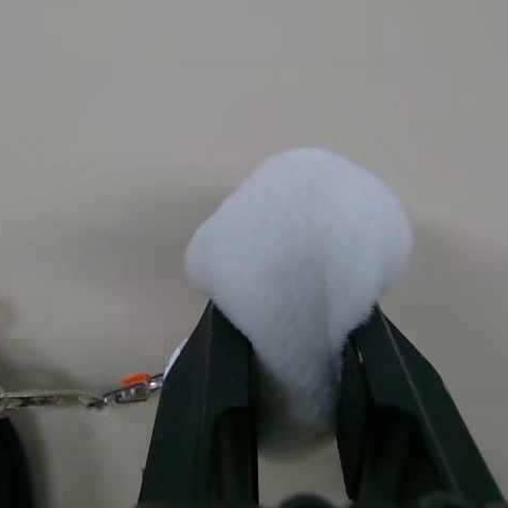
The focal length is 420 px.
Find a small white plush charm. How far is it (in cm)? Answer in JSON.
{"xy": [301, 251], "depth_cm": 6.5}
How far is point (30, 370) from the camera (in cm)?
12.2
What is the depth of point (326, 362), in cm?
6.6
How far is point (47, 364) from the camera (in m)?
0.123
